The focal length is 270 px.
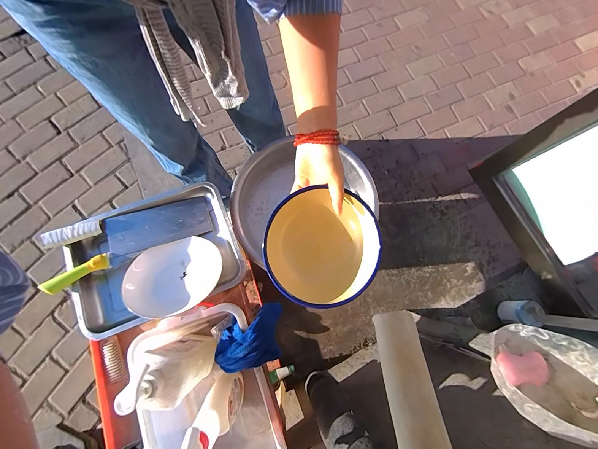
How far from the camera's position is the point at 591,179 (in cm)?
77.5

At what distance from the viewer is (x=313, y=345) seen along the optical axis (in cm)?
103.3

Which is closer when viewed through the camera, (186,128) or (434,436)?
(434,436)

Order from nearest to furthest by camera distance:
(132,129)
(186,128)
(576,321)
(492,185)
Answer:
(132,129) < (186,128) < (576,321) < (492,185)

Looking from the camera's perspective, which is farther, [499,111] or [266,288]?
[499,111]

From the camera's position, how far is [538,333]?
1.409 ft

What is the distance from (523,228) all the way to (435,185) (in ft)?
1.18

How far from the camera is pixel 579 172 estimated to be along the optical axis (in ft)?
2.62

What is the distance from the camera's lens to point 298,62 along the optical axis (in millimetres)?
343

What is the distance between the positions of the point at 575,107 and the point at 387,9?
1241 mm

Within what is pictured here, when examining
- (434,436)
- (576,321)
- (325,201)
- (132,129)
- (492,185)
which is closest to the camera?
(434,436)

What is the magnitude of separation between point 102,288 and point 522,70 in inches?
78.83

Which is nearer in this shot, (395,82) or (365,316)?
(365,316)

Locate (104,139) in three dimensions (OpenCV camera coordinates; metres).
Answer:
(-0.866, -0.378, 1.197)

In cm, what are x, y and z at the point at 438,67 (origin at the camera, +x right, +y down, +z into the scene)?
(73.5, -82.8, 142.4)

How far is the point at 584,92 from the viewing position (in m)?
1.31

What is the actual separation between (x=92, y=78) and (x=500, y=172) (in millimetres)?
1246

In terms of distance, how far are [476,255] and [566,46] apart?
1326 mm

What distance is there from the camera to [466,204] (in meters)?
1.20

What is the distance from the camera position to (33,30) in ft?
1.28

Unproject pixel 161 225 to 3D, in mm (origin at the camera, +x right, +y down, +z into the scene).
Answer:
(-323, 1, 627)

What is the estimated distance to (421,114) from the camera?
1324 mm

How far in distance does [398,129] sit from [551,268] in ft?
2.67
